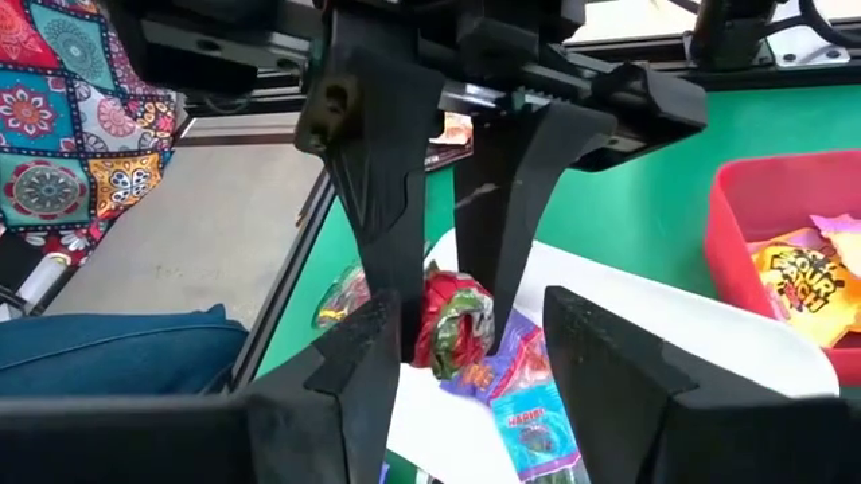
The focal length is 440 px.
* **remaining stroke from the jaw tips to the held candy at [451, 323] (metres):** 0.006
